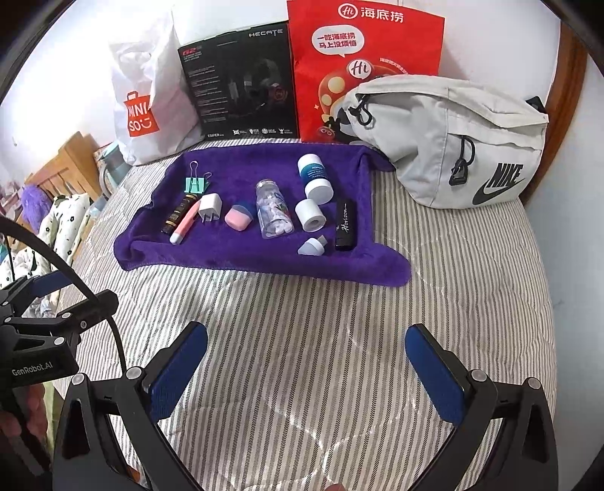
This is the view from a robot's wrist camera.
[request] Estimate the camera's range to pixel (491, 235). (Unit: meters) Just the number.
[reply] 0.275
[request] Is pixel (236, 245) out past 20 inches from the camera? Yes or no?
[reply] no
